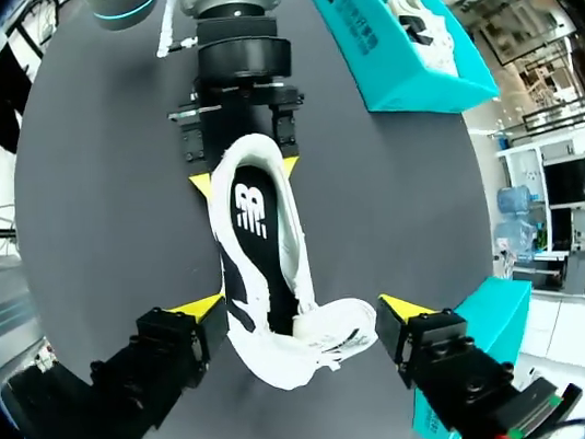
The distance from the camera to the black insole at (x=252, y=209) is 24.1cm.
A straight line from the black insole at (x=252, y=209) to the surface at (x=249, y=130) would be 11.4cm long.
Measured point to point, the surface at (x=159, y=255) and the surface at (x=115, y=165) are 13.6cm apart.
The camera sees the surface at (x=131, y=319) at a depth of 23.0cm.
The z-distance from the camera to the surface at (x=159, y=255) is 24.7cm.
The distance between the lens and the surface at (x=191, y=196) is 26.1cm.
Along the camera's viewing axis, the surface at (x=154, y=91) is 24.8cm out.
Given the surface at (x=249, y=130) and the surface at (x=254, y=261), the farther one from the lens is the surface at (x=249, y=130).
